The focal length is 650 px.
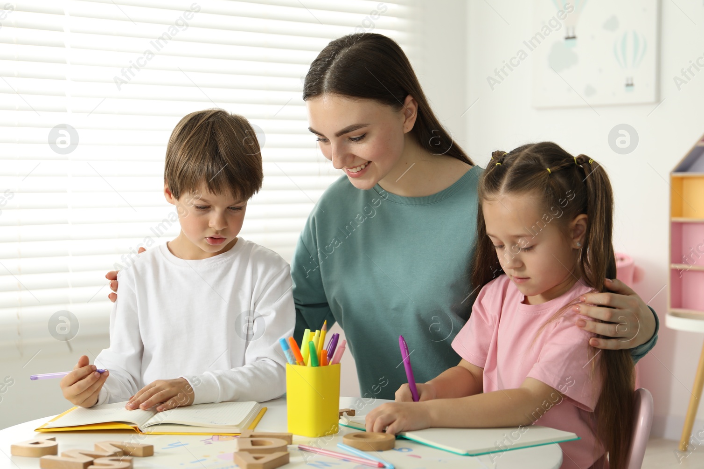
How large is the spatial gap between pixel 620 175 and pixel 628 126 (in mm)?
214

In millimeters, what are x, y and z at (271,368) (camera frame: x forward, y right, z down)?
(1162, -144, 240)

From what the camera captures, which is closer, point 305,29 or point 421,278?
point 421,278

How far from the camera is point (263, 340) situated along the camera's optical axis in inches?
48.5

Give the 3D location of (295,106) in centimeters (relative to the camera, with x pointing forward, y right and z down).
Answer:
(280, -24, -55)

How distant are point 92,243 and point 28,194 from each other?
0.27 m

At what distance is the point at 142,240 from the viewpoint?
242 cm

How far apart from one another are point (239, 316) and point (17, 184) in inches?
51.3

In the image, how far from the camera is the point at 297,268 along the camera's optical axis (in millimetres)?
1527

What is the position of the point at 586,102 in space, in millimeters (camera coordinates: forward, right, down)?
(2928, 1045, -588)

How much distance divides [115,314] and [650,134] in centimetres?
234

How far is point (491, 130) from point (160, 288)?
2.39m

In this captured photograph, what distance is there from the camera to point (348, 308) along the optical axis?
1.48 meters

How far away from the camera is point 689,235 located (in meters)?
2.61

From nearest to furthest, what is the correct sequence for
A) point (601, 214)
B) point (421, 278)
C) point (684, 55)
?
point (601, 214)
point (421, 278)
point (684, 55)

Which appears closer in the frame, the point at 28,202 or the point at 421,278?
the point at 421,278

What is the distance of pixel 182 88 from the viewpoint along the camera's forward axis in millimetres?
2516

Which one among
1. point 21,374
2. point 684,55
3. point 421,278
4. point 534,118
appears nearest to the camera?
point 421,278

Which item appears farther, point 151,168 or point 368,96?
point 151,168

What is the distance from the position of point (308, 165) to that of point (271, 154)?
0.18 meters

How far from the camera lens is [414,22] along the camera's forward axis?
3.09 m

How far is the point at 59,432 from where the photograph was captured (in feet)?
3.07

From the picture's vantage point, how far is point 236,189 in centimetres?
125
